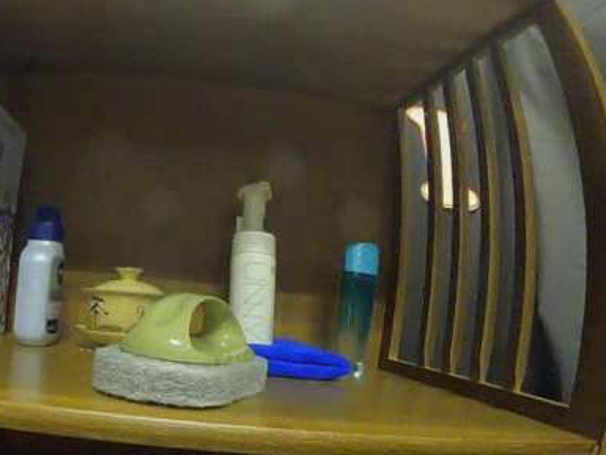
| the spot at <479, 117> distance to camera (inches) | 18.2 |
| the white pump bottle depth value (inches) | 19.1 |
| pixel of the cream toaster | no cream toaster visible |
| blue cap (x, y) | <48, 225> |
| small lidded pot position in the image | <118, 301> |
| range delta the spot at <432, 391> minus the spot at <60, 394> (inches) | 8.5 |
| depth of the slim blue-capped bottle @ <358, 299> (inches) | 19.7 |
